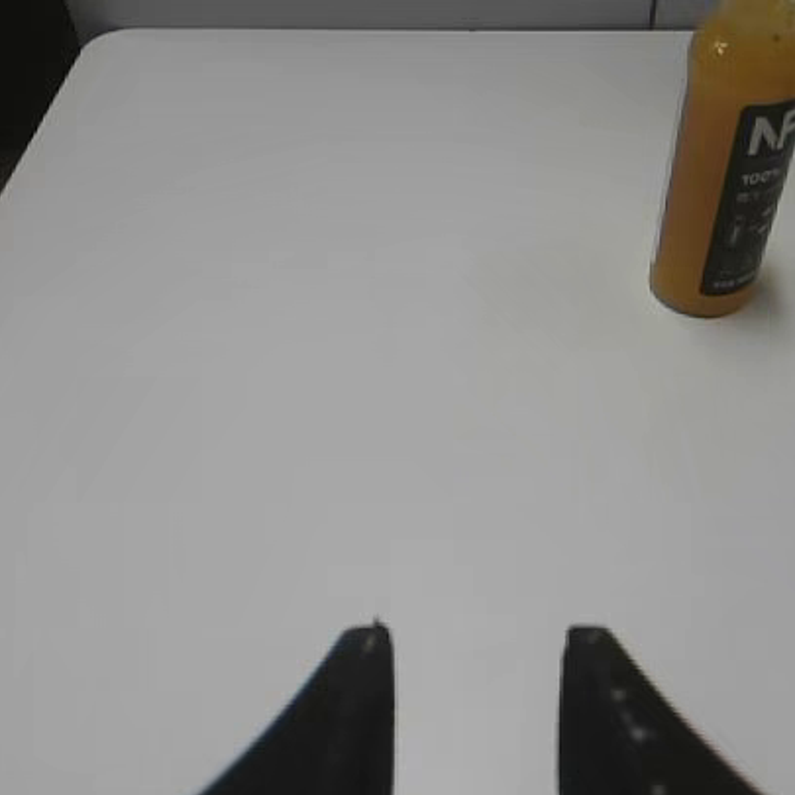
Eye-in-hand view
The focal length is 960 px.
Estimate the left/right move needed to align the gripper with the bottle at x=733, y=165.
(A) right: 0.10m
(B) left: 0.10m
A
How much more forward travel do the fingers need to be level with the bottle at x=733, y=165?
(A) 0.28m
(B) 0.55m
A
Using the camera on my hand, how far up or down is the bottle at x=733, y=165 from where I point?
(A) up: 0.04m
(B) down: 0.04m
A
